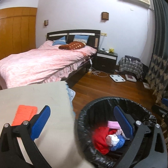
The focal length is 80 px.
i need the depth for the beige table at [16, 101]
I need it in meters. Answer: 0.285 m
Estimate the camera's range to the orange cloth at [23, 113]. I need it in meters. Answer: 0.212 m
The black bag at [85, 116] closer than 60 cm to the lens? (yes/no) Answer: yes
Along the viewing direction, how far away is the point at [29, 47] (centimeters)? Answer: 258.2 cm
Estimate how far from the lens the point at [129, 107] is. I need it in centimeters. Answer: 34.5 cm
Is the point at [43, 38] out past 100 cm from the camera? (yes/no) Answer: yes
